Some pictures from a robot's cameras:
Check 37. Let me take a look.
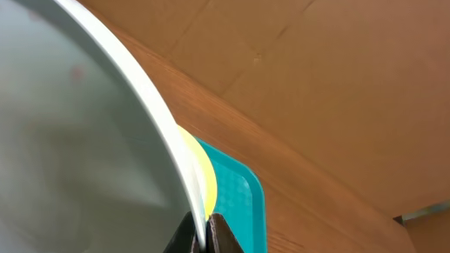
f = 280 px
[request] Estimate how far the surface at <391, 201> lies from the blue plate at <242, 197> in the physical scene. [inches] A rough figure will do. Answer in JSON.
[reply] {"result_in": 22}
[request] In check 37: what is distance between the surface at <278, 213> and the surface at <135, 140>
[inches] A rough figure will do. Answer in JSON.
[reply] {"result_in": 19}
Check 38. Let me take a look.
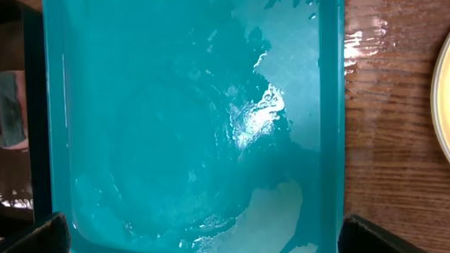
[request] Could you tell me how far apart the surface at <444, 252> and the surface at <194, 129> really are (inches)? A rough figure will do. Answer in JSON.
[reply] {"result_in": 8}
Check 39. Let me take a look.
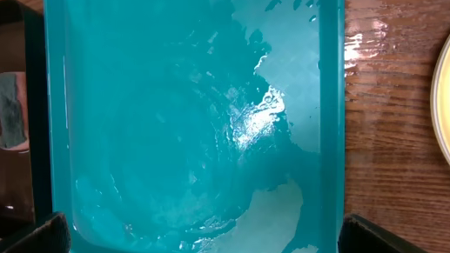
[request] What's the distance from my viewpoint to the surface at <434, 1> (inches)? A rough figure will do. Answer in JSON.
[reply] {"result_in": 8}
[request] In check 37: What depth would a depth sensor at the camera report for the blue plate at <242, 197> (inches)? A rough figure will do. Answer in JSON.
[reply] {"result_in": 19}
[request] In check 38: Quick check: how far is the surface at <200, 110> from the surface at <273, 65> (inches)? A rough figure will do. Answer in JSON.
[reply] {"result_in": 3}
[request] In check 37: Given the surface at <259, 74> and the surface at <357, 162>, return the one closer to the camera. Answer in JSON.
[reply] {"result": "surface at <259, 74>"}
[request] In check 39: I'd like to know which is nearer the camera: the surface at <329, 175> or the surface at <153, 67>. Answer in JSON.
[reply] {"result": "surface at <329, 175>"}
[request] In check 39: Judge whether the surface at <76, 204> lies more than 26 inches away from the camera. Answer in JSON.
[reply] {"result": false}
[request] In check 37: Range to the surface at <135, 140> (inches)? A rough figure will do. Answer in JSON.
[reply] {"result_in": 4}
